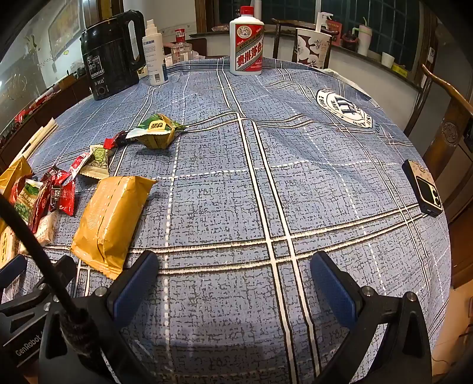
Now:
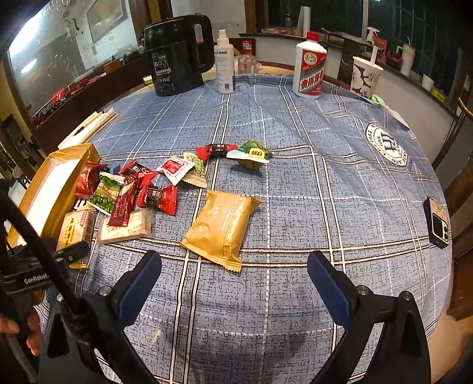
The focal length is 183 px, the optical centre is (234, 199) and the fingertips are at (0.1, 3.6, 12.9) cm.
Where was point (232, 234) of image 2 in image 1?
[107, 229]
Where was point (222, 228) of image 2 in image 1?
[97, 221]
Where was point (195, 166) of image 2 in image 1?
[94, 156]
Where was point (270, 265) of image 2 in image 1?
[168, 272]
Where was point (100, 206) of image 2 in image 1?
[21, 215]
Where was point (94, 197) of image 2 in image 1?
[16, 206]
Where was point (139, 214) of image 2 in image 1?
[46, 219]
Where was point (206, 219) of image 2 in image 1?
[86, 213]
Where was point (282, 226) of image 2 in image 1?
[188, 213]
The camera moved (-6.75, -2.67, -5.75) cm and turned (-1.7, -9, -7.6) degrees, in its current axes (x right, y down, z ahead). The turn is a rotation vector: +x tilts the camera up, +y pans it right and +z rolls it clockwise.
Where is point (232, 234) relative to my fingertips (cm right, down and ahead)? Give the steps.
In image 1: (107, 229)
Lens distortion: too large to triangulate
Depth ≈ 16.7 cm
Right of the camera = (x - centre x) × depth / focal length = (232 - 234) × 16.7 / 183 = -0.2 cm
Down from the camera = (y - centre y) × depth / focal length = (234 - 199) × 16.7 / 183 = 3.2 cm
Offset = (right, down, depth) - fingertips = (-0.2, 3.2, 16.7) - (0.1, 3.6, 12.9) = (-0.3, -0.4, 3.8) cm
Between the fingers? no
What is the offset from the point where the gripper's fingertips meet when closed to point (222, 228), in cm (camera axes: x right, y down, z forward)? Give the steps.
In image 1: (97, 221)
Lens distortion: too large to triangulate
Depth ≈ 17.0 cm
Right of the camera = (x - centre x) × depth / focal length = (222 - 234) × 17.0 / 183 = -1.1 cm
Down from the camera = (y - centre y) × depth / focal length = (228 - 199) × 17.0 / 183 = 2.7 cm
Offset = (right, down, depth) - fingertips = (-1.1, 2.7, 17.0) - (0.1, 3.6, 12.9) = (-1.2, -0.9, 4.1) cm
Between the fingers? no
